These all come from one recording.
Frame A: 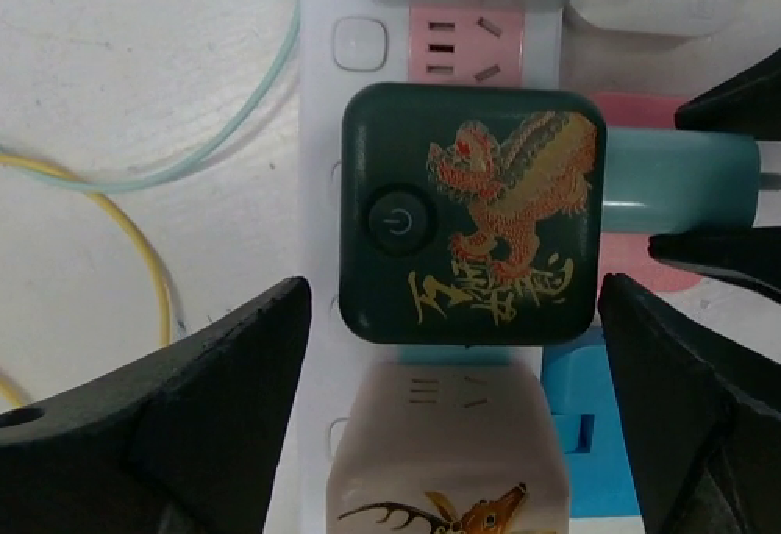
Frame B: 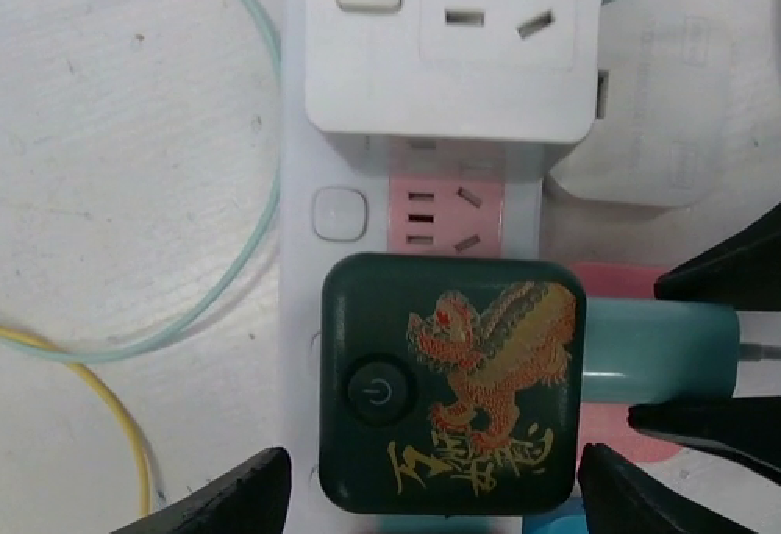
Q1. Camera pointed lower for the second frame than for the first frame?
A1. no

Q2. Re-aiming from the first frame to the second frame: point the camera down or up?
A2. up

